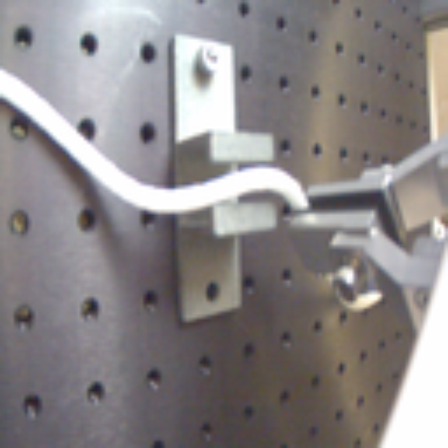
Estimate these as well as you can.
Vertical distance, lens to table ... 13.3 cm.
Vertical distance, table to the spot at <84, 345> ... 0.0 cm.
